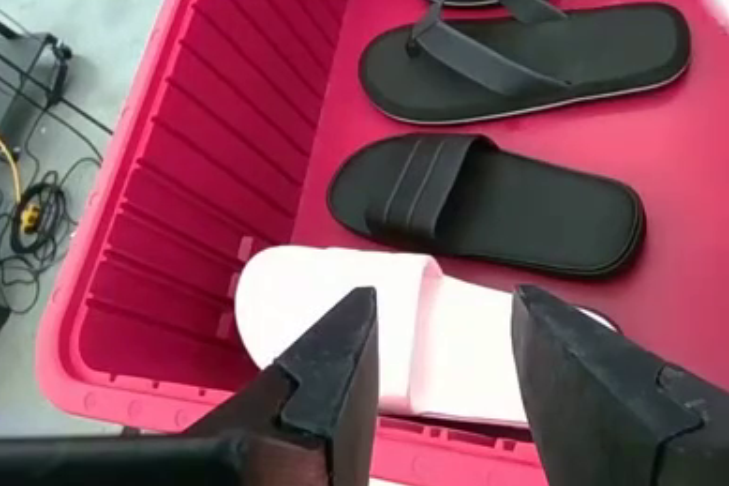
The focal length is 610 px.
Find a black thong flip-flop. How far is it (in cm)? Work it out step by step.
Location: (465, 70)
Opposite edges: (361, 69), (685, 19)
Size in the image = sqrt((685 - 361)**2 + (69 - 19)**2) = 328 px
Actual size ~ 29.1 cm
Depth = focal length * actual size / size in the image = 610 * 29.1 / 328 = 54.1 cm
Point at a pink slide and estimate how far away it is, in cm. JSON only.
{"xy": [448, 374], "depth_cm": 37.4}
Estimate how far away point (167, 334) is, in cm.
43.5
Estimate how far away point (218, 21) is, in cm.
48.3
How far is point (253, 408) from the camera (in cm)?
6.3
